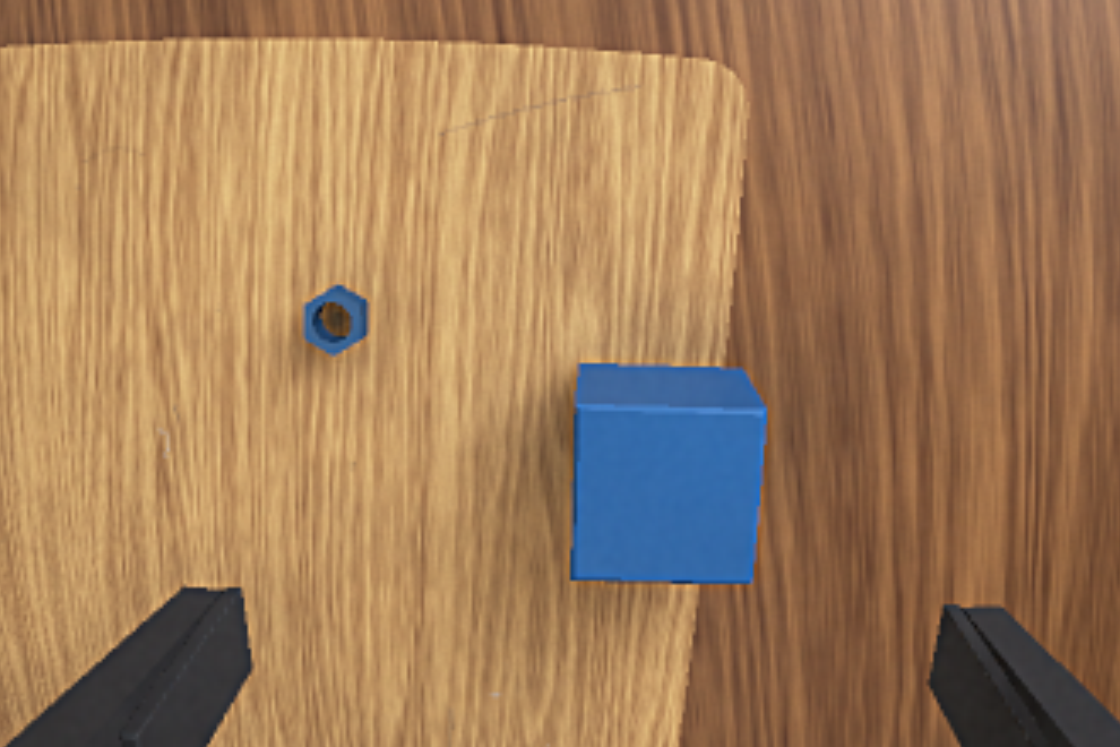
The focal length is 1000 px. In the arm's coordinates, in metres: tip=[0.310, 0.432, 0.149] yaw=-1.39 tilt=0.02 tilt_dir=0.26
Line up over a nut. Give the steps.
Nut: at (324, 334)
Spot straight below the gripper: (597, 421)
Offset right in the image ≈ -0.075 m
Offset up in the image ≈ 0.011 m
Image right, in the arm's axes = (cos(yaw), sin(yaw)) = (cos(-1.39), sin(-1.39)) = (0.180, -0.984)
Image up, in the arm's axes = (-sin(yaw), cos(yaw)) = (0.984, 0.180)
Move = offset right × image right + offset up × image up = -0.075 × (0.180, -0.984) + 0.011 × (0.984, 0.180) = (-0.003, 0.076) m
Goal = tip + move = (0.310, 0.432) + (-0.003, 0.076) = (0.307, 0.508) m
Length of the move = √((-0.003)² + 0.076²) = 0.076 m
Lined up before moving (within 0.02 m)? 0.076 ≥ 0.02, so no
